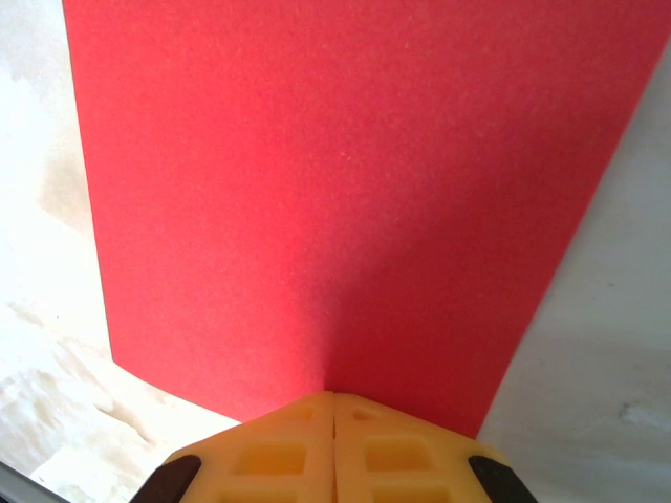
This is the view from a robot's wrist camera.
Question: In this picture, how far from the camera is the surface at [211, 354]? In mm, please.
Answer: 100 mm.

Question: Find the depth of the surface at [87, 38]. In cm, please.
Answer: 7.8 cm.

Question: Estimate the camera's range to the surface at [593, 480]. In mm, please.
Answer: 68 mm.

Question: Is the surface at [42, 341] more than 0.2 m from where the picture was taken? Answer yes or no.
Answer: No.

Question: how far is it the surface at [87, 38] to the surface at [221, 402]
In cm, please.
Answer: 8.6 cm.

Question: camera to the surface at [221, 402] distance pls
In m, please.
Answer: 0.106 m.

